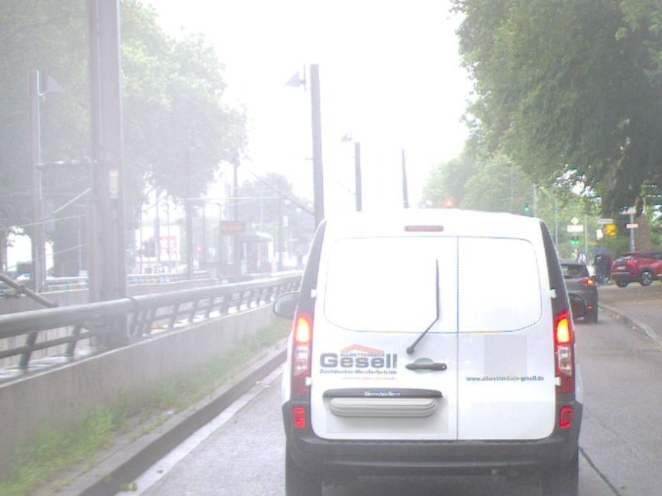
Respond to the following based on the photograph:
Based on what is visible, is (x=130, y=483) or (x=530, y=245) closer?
(x=530, y=245)

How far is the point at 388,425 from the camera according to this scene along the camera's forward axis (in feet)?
47.8

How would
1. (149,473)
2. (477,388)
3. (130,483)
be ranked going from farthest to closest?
(149,473) → (130,483) → (477,388)

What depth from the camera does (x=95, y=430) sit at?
18758 millimetres

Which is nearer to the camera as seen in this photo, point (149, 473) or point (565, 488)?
point (565, 488)

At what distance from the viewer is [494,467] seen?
1454 centimetres

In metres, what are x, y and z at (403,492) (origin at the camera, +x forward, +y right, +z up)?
(14.51, 0.40, -1.34)

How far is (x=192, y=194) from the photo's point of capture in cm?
1456

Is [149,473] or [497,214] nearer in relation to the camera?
[497,214]

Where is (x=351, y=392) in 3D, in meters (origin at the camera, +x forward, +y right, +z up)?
(14.61, 0.11, -0.79)

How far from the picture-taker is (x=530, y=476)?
14.5 metres

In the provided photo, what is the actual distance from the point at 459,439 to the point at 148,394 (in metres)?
7.10

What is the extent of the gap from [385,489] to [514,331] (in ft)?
4.21

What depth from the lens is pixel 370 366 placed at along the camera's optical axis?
14.6 meters

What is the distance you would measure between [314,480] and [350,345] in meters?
0.77

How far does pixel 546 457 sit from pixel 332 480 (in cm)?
119

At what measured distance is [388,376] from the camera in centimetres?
1461

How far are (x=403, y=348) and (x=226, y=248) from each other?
1.13 meters

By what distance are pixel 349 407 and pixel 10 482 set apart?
197 centimetres

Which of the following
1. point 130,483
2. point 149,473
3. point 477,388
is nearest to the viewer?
point 477,388

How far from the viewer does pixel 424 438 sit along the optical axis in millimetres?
14573

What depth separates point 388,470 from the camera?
1453 cm

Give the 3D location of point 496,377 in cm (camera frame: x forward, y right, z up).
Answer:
(1457, 92, -71)
